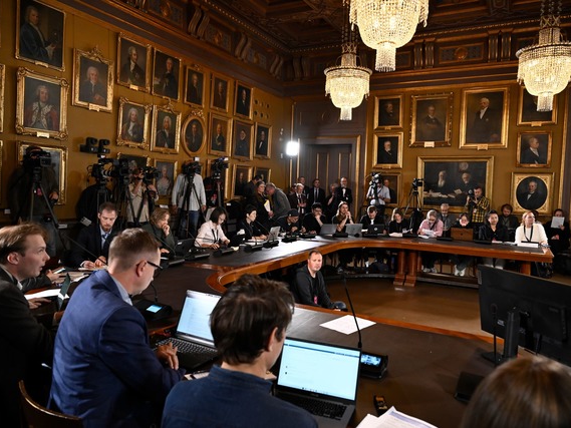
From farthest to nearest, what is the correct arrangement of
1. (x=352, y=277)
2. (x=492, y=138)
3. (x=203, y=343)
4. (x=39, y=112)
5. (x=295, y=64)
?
1. (x=295, y=64)
2. (x=492, y=138)
3. (x=352, y=277)
4. (x=39, y=112)
5. (x=203, y=343)

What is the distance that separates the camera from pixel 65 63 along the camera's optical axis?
637 centimetres

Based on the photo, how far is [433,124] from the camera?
1018 cm

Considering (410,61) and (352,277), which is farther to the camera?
(410,61)

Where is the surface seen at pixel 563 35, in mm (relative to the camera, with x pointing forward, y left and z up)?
(8869, -5729, 3681)

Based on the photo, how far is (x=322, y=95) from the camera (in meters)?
11.3

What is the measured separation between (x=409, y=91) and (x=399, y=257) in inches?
193

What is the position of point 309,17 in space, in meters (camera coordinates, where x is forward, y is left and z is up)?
(9.33, -0.52, 4.19)

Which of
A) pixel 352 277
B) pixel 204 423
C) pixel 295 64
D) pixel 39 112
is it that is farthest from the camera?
pixel 295 64

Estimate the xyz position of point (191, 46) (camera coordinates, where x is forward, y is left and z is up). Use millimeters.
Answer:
(8580, 1830, 3260)

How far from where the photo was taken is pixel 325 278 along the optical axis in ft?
24.0

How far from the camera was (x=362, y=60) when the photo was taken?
10754 millimetres

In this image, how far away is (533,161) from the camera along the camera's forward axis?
9225 millimetres

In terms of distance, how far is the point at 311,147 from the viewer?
11680 mm

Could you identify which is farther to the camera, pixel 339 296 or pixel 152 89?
pixel 152 89

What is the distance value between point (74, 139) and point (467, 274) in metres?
6.51

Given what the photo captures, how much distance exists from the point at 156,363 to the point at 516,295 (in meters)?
1.61

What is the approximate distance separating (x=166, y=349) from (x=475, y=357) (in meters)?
1.55

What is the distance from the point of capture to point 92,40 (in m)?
6.74

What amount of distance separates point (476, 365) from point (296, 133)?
1002 cm

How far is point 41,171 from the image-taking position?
5670mm

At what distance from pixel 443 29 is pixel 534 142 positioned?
10.5ft
